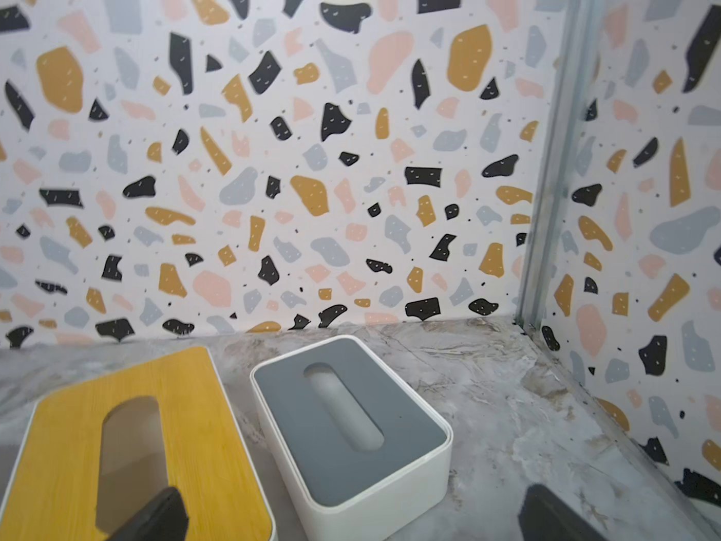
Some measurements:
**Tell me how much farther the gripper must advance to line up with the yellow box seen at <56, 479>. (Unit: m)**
0.077 m.

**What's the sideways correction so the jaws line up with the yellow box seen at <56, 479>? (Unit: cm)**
Left: 17.9 cm.

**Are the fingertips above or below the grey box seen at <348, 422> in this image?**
Below.

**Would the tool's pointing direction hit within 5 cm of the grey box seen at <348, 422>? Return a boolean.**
False

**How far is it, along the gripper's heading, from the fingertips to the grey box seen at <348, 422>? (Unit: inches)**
6.2 in.

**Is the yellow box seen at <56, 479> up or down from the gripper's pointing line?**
Down.

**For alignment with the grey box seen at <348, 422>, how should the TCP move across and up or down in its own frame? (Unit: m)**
Left: 0.007 m, down: 0.124 m.

